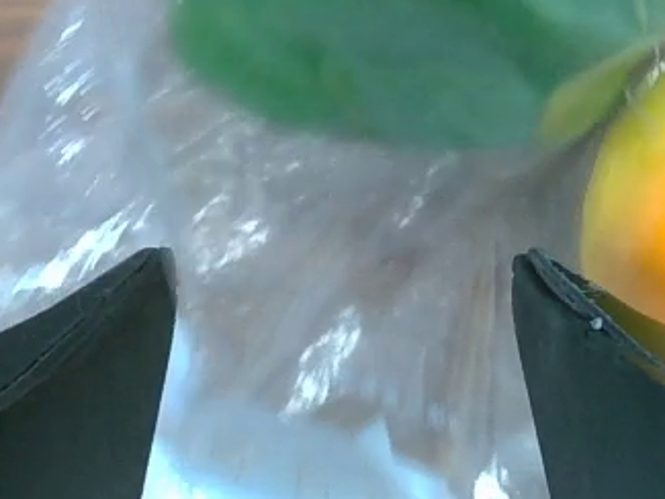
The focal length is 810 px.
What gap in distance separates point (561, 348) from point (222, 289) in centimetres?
12.7

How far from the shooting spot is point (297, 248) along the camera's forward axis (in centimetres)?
22.0

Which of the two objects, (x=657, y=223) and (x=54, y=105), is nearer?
(x=657, y=223)

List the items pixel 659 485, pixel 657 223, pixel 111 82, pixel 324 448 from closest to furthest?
pixel 659 485
pixel 657 223
pixel 111 82
pixel 324 448

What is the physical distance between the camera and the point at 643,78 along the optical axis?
0.537 feet

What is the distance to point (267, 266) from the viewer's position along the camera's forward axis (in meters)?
0.223

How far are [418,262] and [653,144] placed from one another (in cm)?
7.6

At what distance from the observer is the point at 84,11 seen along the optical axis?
8.44 inches

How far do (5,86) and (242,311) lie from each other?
0.095 m

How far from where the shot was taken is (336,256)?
0.219 meters

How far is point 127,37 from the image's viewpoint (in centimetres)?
21.3

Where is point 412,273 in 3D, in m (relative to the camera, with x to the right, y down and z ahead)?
(0.021, 0.006, 0.216)

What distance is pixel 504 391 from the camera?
0.221 metres

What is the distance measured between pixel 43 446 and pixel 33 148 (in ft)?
0.532

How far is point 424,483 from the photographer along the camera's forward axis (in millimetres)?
240

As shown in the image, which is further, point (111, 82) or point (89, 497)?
point (111, 82)

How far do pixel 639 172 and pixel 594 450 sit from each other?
0.072 meters

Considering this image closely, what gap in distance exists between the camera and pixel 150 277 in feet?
0.436

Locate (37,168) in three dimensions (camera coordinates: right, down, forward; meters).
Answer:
(-0.086, -0.024, 0.236)

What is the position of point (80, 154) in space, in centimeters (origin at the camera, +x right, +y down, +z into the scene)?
(-7.2, -2.7, 22.9)

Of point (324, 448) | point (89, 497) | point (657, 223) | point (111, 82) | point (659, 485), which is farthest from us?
point (324, 448)

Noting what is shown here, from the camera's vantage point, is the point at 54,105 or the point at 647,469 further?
the point at 54,105

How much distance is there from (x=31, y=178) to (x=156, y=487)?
0.352 ft
